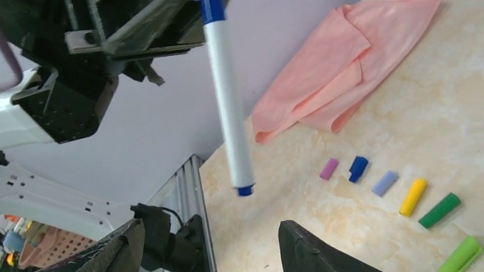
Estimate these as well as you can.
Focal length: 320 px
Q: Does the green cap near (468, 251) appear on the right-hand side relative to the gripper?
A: Yes.
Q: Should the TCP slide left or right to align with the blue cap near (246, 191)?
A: Right.
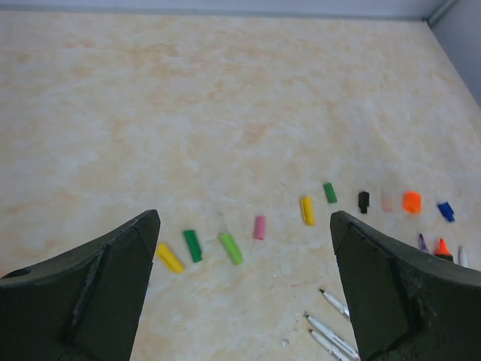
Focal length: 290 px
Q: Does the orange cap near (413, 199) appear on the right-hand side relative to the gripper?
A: Yes.
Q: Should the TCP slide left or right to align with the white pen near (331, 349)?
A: Right.
